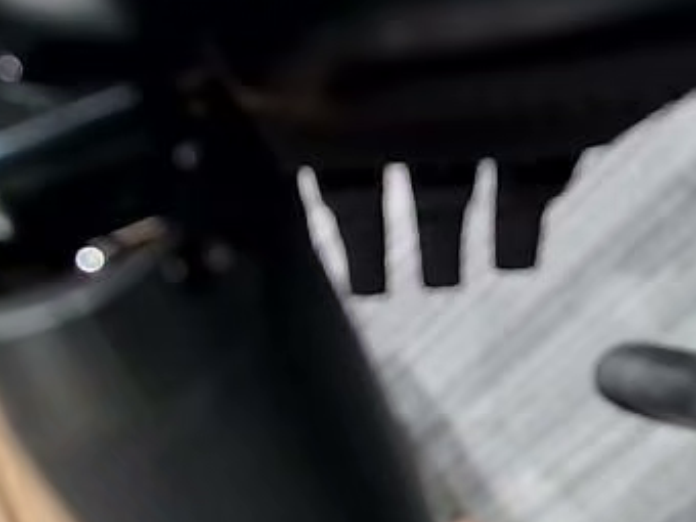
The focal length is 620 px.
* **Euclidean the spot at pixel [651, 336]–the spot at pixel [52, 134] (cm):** 59.7
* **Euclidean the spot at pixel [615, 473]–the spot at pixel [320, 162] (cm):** 60.6
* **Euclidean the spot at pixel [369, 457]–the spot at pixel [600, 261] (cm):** 55.0
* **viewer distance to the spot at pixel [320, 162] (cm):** 8.2
